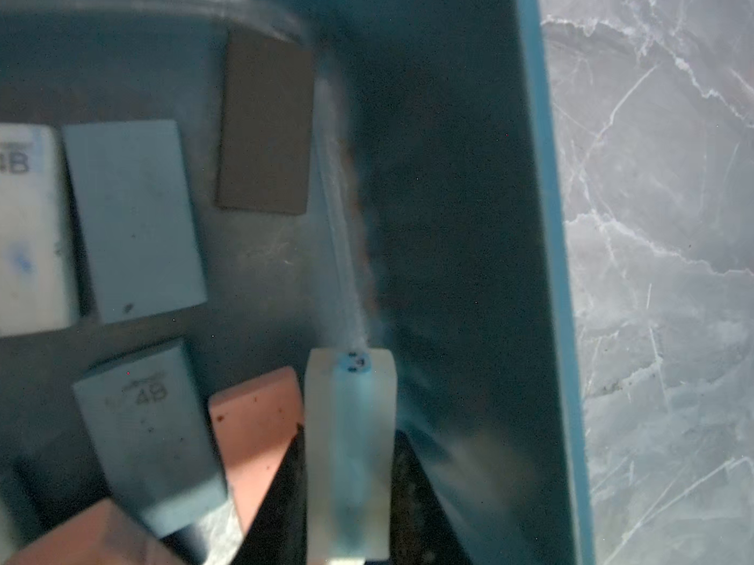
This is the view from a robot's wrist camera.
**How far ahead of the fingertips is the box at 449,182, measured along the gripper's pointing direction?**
The box at 449,182 lies ahead of the gripper tips, along the gripper axis, by 1.8 cm.

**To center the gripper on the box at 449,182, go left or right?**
Relative to the gripper, the box at 449,182 is on the right.

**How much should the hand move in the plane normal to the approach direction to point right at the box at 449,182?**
To center the box at 449,182 on the tool axis, the gripper moves 2.2 cm to the right and 6.3 cm up.

